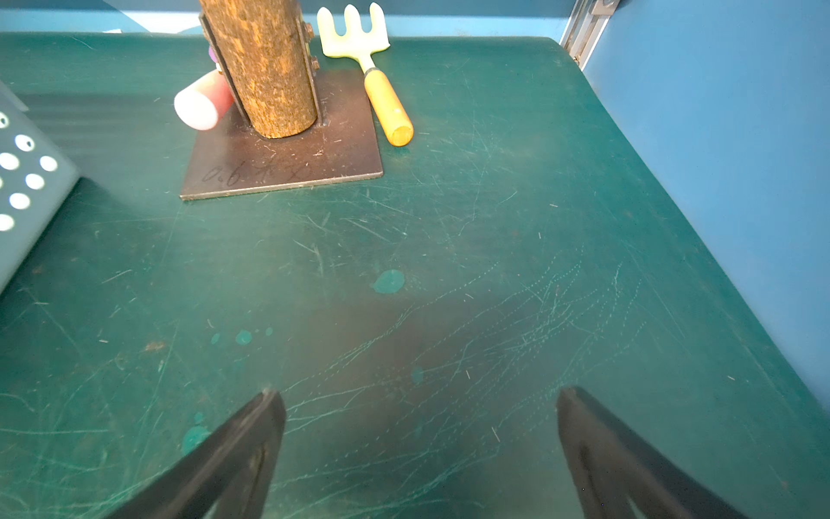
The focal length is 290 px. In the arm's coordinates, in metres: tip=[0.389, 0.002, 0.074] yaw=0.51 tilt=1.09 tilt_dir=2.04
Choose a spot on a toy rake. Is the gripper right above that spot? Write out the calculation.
Toy rake: at (381, 99)
Spot straight below the gripper: (405, 436)
Offset right in the picture: about -0.030 m
Offset up in the picture: about 0.245 m
Picture right, in the arm's axes = (cos(yaw), sin(yaw)) = (cos(0.51), sin(0.51)) = (0.873, 0.488)
Picture up, in the arm's axes = (-sin(yaw), cos(yaw)) = (-0.488, 0.873)
Move = offset right * picture right + offset up * picture up = -0.030 * (0.873, 0.488) + 0.245 * (-0.488, 0.873) = (-0.146, 0.199) m
Goal = tip + move = (0.389, 0.002) + (-0.146, 0.199) = (0.243, 0.201) m
Distance to move = sqrt((-0.146)^2 + 0.199^2) = 0.247 m
Lined up (within 0.02 m)? 0.247 >= 0.02, so no
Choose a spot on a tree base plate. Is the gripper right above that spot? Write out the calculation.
Tree base plate: at (287, 166)
Spot straight below the gripper: (405, 436)
Offset right in the picture: about -0.101 m
Offset up in the picture: about 0.172 m
Picture right, in the arm's axes = (cos(yaw), sin(yaw)) = (cos(0.51), sin(0.51)) = (0.873, 0.488)
Picture up, in the arm's axes = (-sin(yaw), cos(yaw)) = (-0.488, 0.873)
Move = offset right * picture right + offset up * picture up = -0.101 * (0.873, 0.488) + 0.172 * (-0.488, 0.873) = (-0.172, 0.101) m
Goal = tip + move = (0.389, 0.002) + (-0.172, 0.101) = (0.217, 0.103) m
Distance to move = sqrt((-0.172)^2 + 0.101^2) = 0.199 m
Lined up (within 0.02 m)? 0.199 >= 0.02, so no
